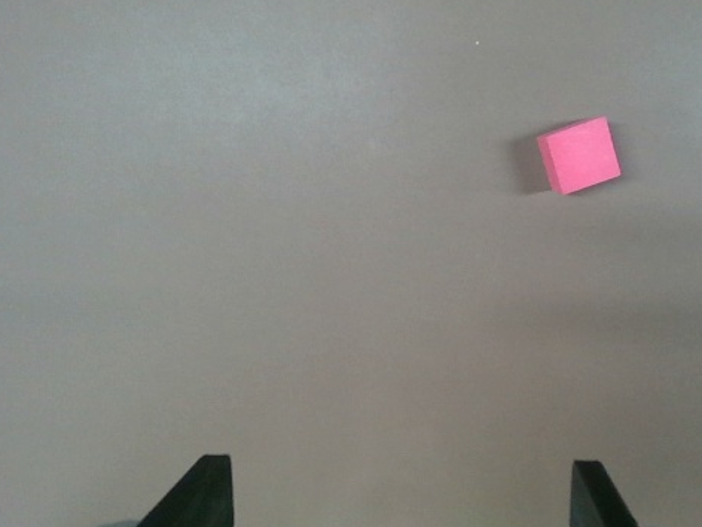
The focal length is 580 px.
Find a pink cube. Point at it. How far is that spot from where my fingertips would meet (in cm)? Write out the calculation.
Where the fingertips would meet: at (402, 492), depth ≈ 16.4 cm
Pink cube: at (577, 152), depth ≈ 55.5 cm
Forward = object depth - fingertip depth = 55.5 - 16.4 = 39.1 cm
Right of the fingertips ≈ 14.4 cm
Down from the fingertips ≈ -17.9 cm
Total distance = √(forward² + right² + down²) = √(39.1² + 14.4² + (-17.9)²) = 45.3 cm
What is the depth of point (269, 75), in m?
0.599
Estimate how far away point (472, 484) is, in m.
0.703
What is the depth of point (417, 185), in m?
0.622
